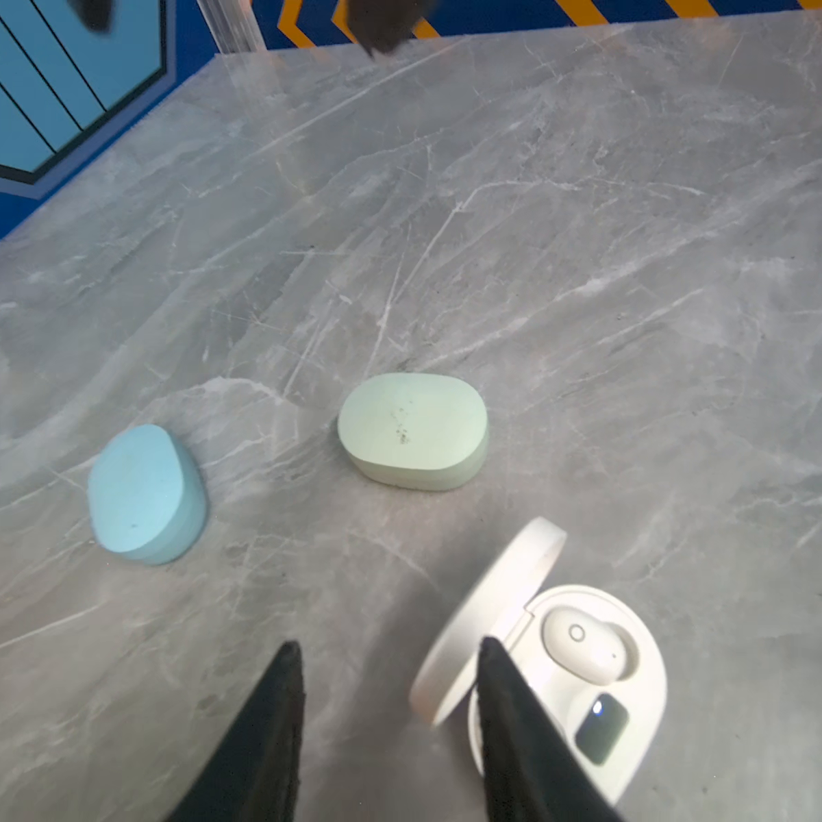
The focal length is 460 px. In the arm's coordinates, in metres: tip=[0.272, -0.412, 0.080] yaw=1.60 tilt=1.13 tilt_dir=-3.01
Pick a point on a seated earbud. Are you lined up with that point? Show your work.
Seated earbud: at (582, 643)
Going straight down, the gripper lands at: (420, 686)
Gap right in the image: about 0.044 m
Gap up in the image: about 0.010 m
Image right, in the arm's axes = (cos(yaw), sin(yaw)) = (cos(1.60), sin(1.60)) = (-0.029, 1.000)
Image up, in the arm's axes = (-sin(yaw), cos(yaw)) = (-1.000, -0.029)
Move = gap right * image right + gap up * image up = 0.044 * (-0.029, 1.000) + 0.010 * (-1.000, -0.029) = (-0.011, 0.044) m
New position = tip + move = (0.272, -0.412) + (-0.011, 0.044) = (0.261, -0.368) m
Length of the move = sqrt((-0.011)^2 + 0.044^2) = 0.045 m
Lined up (within 0.02 m)? 0.045 >= 0.02, so no
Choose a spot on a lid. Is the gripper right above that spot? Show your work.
Lid: at (491, 609)
Going straight down, the gripper lands at: (420, 686)
Gap right in the image: about 0.020 m
Gap up in the image: about 0.015 m
Image right, in the arm's axes = (cos(yaw), sin(yaw)) = (cos(1.60), sin(1.60)) = (-0.029, 1.000)
Image up, in the arm's axes = (-sin(yaw), cos(yaw)) = (-1.000, -0.029)
Move = gap right * image right + gap up * image up = 0.020 * (-0.029, 1.000) + 0.015 * (-1.000, -0.029) = (-0.016, 0.020) m
New position = tip + move = (0.272, -0.412) + (-0.016, 0.020) = (0.256, -0.392) m
Length of the move = sqrt((-0.016)^2 + 0.020^2) = 0.026 m
Lined up (within 0.02 m)? 0.026 >= 0.02, so no
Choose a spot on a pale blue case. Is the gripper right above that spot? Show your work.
Pale blue case: at (144, 483)
Going straight down, the gripper lands at: (420, 686)
Gap right in the image: about -0.115 m
Gap up in the image: about 0.074 m
Image right, in the arm's axes = (cos(yaw), sin(yaw)) = (cos(1.60), sin(1.60)) = (-0.029, 1.000)
Image up, in the arm's axes = (-sin(yaw), cos(yaw)) = (-1.000, -0.029)
Move = gap right * image right + gap up * image up = -0.115 * (-0.029, 1.000) + 0.074 * (-1.000, -0.029) = (-0.071, -0.117) m
New position = tip + move = (0.272, -0.412) + (-0.071, -0.117) = (0.201, -0.529) m
Length of the move = sqrt((-0.071)^2 + (-0.117)^2) = 0.137 m
Lined up (within 0.02 m)? 0.137 >= 0.02, so no
